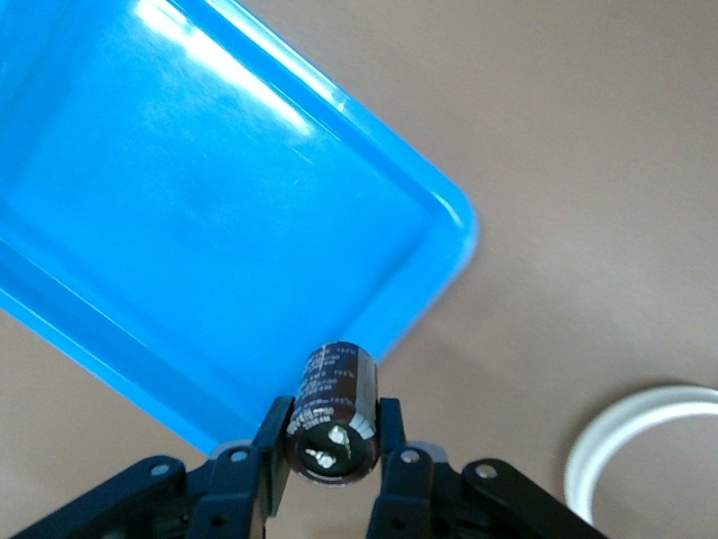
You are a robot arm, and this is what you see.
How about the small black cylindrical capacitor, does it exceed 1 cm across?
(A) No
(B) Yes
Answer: (B)
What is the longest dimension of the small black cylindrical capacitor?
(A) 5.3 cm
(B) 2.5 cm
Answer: (A)
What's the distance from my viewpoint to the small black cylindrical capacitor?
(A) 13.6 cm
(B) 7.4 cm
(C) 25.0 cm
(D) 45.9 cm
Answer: (A)
